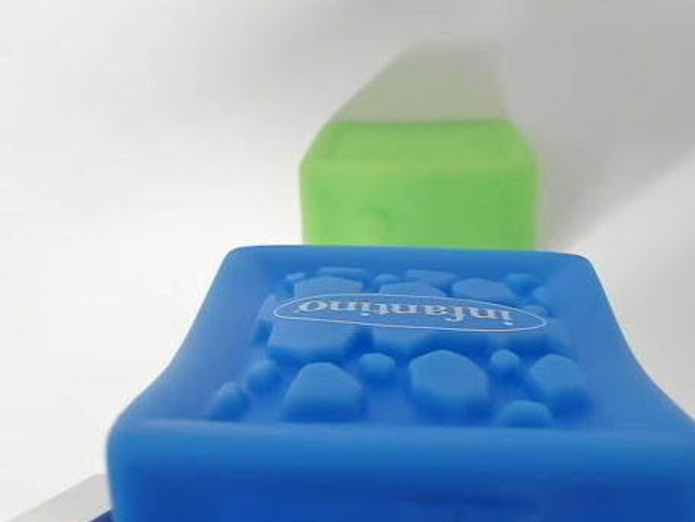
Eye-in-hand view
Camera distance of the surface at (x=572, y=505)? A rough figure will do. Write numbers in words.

Three inches

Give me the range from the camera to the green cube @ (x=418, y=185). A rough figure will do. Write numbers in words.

Seven inches

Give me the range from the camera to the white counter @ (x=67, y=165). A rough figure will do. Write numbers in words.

Nine inches

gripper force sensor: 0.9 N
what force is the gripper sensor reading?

0.9 N

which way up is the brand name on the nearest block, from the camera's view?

upside down

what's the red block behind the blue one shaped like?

the block behind the blue one is green, not red, and it looks like a cube.

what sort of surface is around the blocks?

a plain white surface

